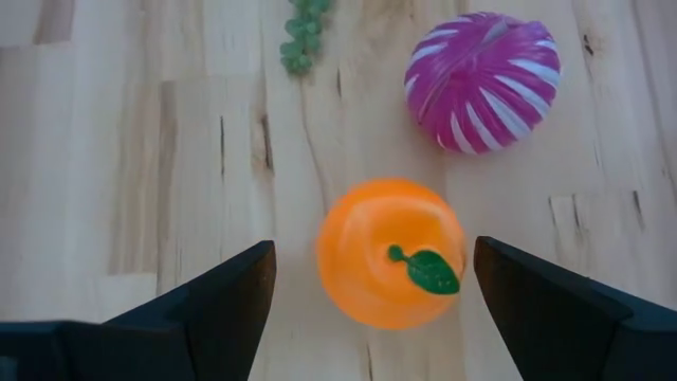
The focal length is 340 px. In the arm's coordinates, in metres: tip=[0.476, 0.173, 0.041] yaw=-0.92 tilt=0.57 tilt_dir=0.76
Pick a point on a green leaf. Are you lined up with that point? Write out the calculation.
Green leaf: pixel (391, 252)
Spot straight below the gripper: (373, 254)
Gap right in the picture ≈ 0.005 m
Gap up in the picture ≈ 0.000 m
Picture right, in the arm's axes = (cos(yaw), sin(yaw)) = (cos(-0.92), sin(-0.92)) = (0.606, -0.796)
Picture up, in the arm's axes = (-sin(yaw), cos(yaw)) = (0.796, 0.606)
Move = gap right × picture right + gap up × picture up = 0.005 × (0.606, -0.796) + 0.000 × (0.796, 0.606) = (0.003, -0.004) m
Goal = tip + move = (0.476, 0.173) + (0.003, -0.004) = (0.479, 0.169) m
Distance to move = √(0.003² + (-0.004)²) = 0.005 m
Lined up (within 0.02 m)? 0.005 < 0.02, so yes
